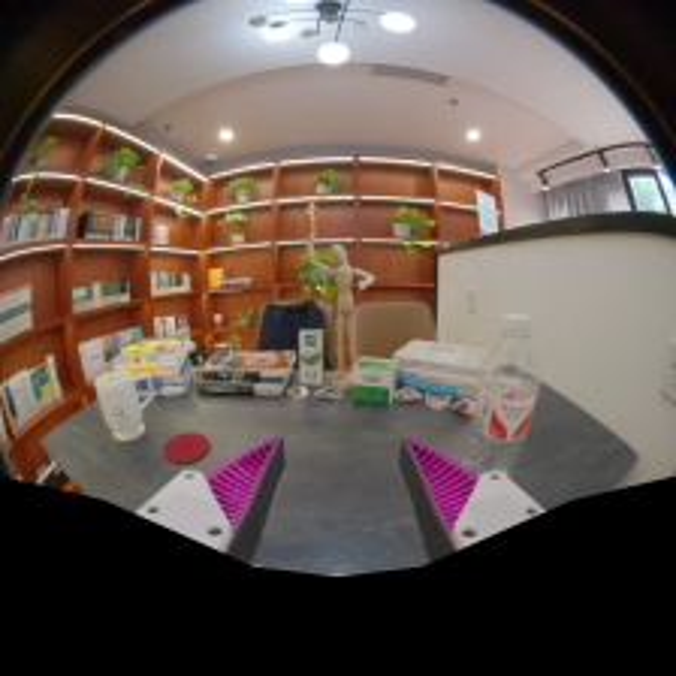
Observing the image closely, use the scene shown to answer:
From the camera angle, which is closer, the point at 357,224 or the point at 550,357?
the point at 550,357

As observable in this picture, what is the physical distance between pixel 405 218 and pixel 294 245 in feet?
3.63

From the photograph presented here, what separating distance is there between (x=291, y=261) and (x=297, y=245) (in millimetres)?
163

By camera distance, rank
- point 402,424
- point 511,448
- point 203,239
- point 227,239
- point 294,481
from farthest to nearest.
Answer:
point 227,239 > point 203,239 > point 402,424 > point 294,481 > point 511,448

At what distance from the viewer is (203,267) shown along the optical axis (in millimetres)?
2389

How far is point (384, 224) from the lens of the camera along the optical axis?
7.939 feet

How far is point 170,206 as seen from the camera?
1.82 m

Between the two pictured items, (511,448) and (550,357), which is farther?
(550,357)

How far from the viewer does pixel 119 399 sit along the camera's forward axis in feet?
1.02

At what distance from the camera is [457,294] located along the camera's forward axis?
1159 millimetres

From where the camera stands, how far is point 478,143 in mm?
1717

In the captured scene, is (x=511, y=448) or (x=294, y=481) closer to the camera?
(x=511, y=448)

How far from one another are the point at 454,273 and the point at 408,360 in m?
0.81

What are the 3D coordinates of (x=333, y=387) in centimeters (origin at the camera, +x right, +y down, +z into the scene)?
(-1.3, 11.7, 60.5)

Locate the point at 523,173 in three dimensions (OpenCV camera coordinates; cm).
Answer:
(201.4, -178.4, 187.0)

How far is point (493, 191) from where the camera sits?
7.002ft

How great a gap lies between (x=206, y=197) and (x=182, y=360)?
2.43 metres

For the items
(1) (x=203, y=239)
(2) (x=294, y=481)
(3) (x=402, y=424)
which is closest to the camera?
(2) (x=294, y=481)

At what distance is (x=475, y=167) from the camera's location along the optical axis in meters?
2.08

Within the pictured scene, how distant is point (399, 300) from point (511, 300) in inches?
73.53

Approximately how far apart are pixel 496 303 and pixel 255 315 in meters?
2.36

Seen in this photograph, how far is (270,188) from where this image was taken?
235.6 cm

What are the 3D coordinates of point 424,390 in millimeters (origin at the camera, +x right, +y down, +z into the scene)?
(190, 120, 562)
